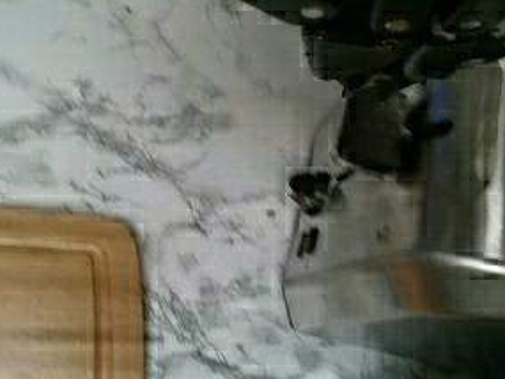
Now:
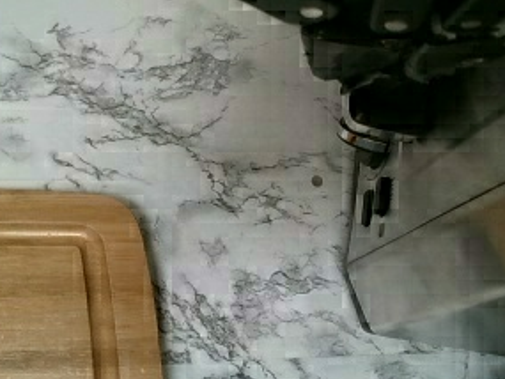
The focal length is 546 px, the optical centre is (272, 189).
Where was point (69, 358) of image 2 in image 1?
[78, 336]
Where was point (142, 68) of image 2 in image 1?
[144, 116]
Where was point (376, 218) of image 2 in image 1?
[306, 255]
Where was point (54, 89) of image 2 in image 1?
[75, 130]
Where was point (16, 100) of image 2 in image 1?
[46, 137]
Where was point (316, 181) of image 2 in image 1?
[270, 213]
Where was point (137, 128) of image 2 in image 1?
[137, 164]
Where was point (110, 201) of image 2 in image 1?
[114, 223]
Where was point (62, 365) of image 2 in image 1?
[73, 340]
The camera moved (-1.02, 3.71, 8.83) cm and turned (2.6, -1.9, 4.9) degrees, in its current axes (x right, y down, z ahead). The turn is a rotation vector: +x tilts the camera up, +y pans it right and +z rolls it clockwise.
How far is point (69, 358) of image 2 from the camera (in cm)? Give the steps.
Same point in image 1: (78, 336)
Lens distortion: small
Corrected for the turn = (78, 336) rotated by (-2.6, 1.9, -4.9) degrees = (110, 377)
Parallax in x = 110 - 69 = 41 px
Pixels from centre = 110 - 272 = -162 px
Depth = (focal length · move right - pixels from centre · move ahead) / parallax = (546 · (-1.02) - (-162) · 8.83) / 41 = (-556.92 - (-1430.46)) / 41 = 873.54 / 41 = 21.3 cm
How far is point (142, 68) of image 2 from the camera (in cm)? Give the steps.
Same point in image 1: (144, 116)
Lens distortion: small
Corrected for the turn = (144, 116) rotated by (-2.6, 1.9, -4.9) degrees = (159, 152)
Parallax in y = 152 - 68 = 84 px
Pixels from centre = 152 - 189 = -37 px
Depth = (focal length · move down - pixels from centre · move ahead) / parallax = (546 · 3.71 - (-37) · 8.83) / 84 = (2025.66 - (-326.71)) / 84 = 2352.37 / 84 = 28.0 cm
